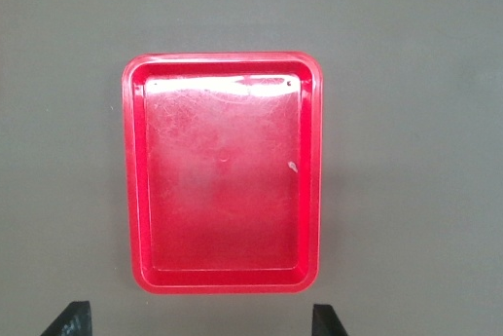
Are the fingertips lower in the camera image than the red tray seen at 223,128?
Yes.
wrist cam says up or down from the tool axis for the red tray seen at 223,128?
Go up to aim at the red tray seen at 223,128.
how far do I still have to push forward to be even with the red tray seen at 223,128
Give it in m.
The red tray seen at 223,128: 0.380 m.
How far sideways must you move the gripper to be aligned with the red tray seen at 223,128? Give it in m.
Roughly 0.003 m right for the red tray seen at 223,128.
